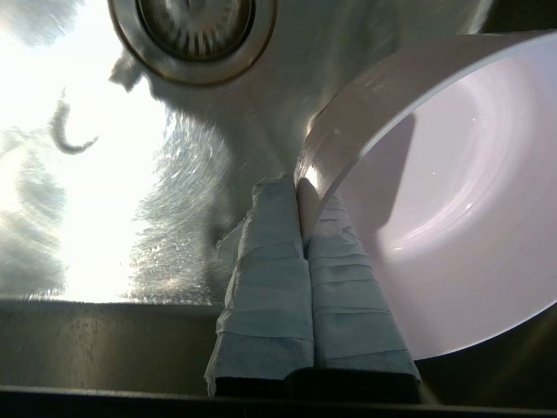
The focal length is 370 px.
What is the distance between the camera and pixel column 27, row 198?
0.303 m.
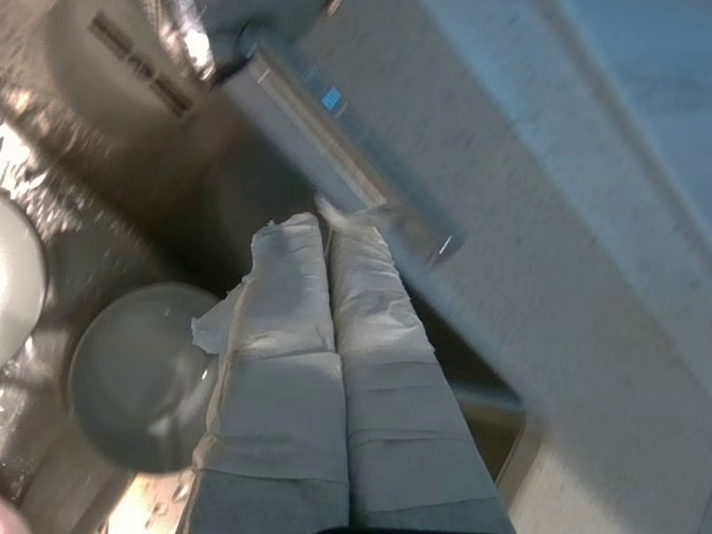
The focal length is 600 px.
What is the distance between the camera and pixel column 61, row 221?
0.378 m.
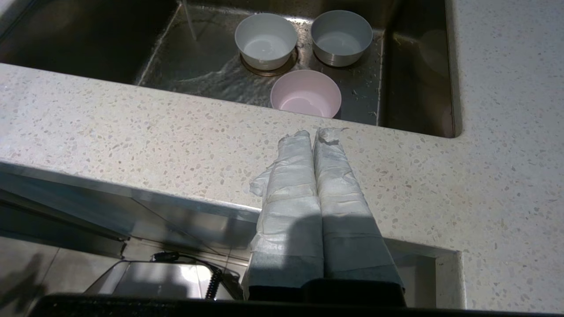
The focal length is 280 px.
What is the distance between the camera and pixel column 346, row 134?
0.252 m.
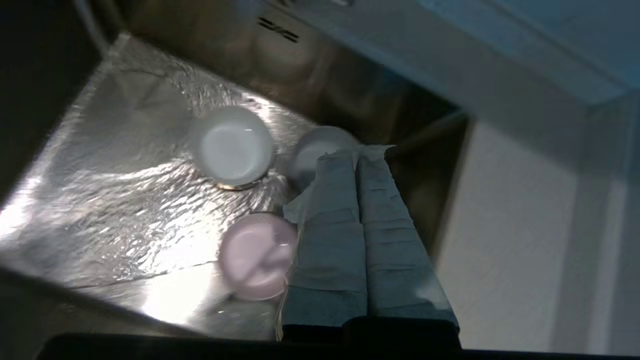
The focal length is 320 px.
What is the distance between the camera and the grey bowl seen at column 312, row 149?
0.524 m.
